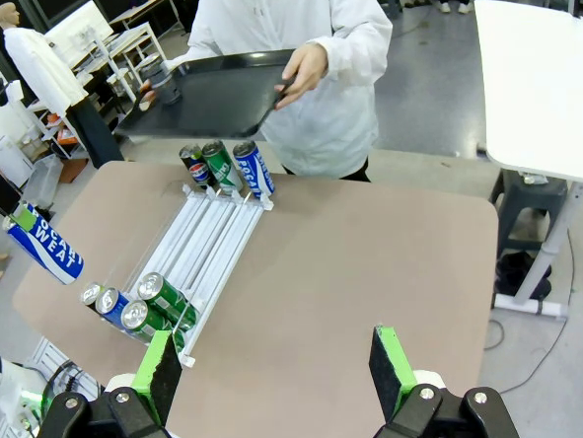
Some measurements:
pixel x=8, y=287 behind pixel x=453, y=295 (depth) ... 1741 mm
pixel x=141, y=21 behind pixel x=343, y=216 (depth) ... 3459 mm
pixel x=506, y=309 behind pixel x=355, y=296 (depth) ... 708 mm
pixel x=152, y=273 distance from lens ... 552 mm
